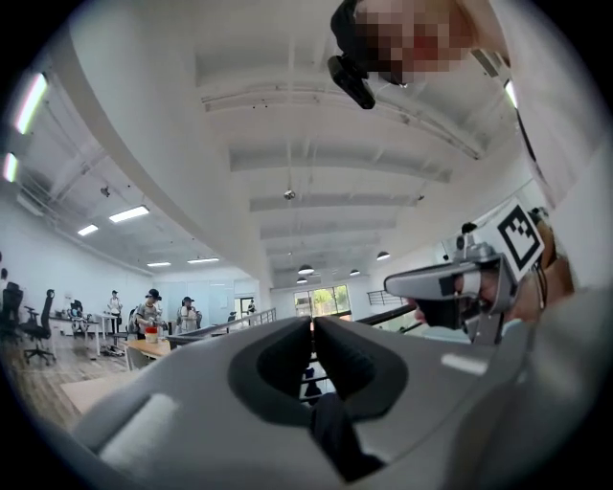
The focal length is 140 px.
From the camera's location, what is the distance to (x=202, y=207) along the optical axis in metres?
1.526

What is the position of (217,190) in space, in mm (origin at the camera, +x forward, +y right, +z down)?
(1916, -1408, -827)

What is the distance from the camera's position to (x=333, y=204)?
4.034 meters

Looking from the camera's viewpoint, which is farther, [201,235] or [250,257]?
[250,257]

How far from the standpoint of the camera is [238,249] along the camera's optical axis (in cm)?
297.1

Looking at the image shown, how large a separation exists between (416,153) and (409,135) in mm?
657

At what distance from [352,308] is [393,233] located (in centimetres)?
410.5

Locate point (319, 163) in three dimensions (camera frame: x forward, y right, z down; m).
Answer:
(2.636, 0.179, -1.621)

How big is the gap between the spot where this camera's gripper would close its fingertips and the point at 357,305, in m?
7.649

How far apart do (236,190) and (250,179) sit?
44.3cm

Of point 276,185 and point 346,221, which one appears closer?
point 276,185

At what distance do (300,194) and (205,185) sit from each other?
2416 millimetres

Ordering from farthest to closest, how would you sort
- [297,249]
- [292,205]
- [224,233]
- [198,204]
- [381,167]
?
[297,249], [292,205], [381,167], [224,233], [198,204]

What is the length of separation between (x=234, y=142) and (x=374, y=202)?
4.010m

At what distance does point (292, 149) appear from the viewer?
2.384m

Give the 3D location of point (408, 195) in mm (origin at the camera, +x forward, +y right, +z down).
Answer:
(4202, 3303, -1665)

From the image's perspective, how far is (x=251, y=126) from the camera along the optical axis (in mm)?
1792

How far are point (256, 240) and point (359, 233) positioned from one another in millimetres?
4192

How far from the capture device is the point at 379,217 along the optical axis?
541.8 centimetres

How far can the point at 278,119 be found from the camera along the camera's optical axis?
69.80 inches

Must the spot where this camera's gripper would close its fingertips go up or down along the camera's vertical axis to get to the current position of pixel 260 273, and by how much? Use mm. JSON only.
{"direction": "down", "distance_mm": 1027}

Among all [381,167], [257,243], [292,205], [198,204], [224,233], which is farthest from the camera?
[257,243]

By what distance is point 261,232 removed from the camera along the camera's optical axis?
5104 mm

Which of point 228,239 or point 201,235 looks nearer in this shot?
point 201,235

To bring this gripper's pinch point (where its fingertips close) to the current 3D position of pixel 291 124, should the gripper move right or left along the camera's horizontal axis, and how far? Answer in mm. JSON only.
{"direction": "left", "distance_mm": 305}

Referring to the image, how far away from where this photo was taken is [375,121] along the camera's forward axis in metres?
1.932

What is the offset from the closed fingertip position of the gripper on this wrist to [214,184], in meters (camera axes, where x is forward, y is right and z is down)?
(1.663, -1.393, -0.931)
